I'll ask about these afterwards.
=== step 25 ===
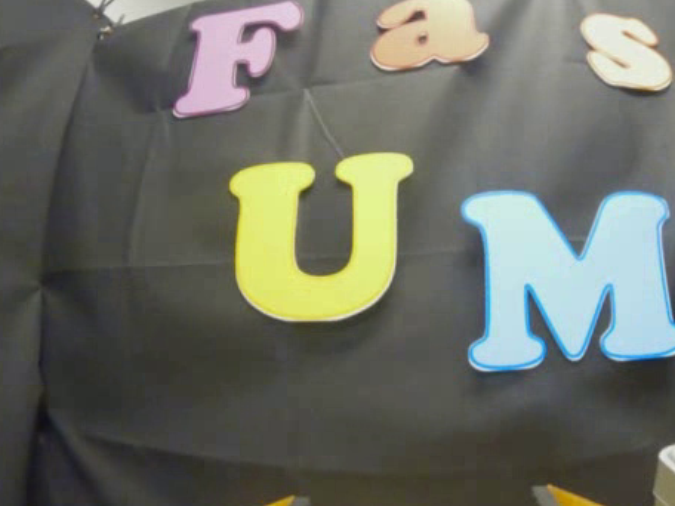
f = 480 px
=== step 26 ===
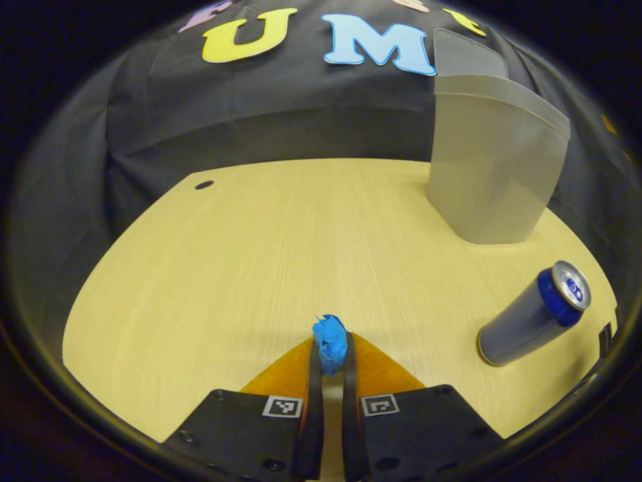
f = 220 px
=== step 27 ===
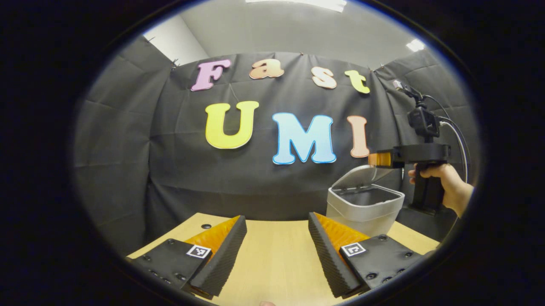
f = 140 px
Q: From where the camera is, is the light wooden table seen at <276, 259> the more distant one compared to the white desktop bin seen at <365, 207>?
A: yes
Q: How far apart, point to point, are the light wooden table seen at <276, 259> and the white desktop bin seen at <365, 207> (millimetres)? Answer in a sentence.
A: Between the light wooden table seen at <276, 259> and the white desktop bin seen at <365, 207>, the distance is 393 mm.
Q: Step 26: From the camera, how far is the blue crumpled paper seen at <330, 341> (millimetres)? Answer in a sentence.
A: The scene depth at the blue crumpled paper seen at <330, 341> is 114 mm.
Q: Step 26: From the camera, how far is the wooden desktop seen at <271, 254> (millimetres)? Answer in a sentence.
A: The depth of the wooden desktop seen at <271, 254> is 291 mm.
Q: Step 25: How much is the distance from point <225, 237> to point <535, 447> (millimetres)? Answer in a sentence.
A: A string stretched from point <225, 237> to point <535, 447> would measure 659 mm.
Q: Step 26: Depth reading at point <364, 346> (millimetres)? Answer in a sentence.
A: Seen from the camera, point <364, 346> lies at a depth of 116 mm.
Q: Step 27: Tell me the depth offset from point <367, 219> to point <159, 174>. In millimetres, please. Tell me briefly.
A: The range offset of point <159, 174> beyond point <367, 219> is 463 mm.
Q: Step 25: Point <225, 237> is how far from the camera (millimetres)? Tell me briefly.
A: From the lens, point <225, 237> is about 834 mm away.
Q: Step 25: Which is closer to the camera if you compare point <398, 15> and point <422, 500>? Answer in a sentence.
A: Looking at point <398, 15> and point <422, 500>, the camera sits closer to point <422, 500>.
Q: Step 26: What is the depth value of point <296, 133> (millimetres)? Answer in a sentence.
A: The estimated depth of point <296, 133> from the camera is 602 mm.
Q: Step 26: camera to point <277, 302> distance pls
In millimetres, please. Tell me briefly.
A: The depth of point <277, 302> is 225 mm.
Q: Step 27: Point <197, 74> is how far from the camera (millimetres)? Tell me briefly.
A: The depth of point <197, 74> is 735 mm.
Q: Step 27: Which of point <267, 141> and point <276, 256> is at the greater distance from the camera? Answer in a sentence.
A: Of the pair point <267, 141> and point <276, 256>, the one farther out is point <267, 141>.
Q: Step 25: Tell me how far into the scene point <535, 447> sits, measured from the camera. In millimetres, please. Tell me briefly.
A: The camera is separated from point <535, 447> by 630 mm.
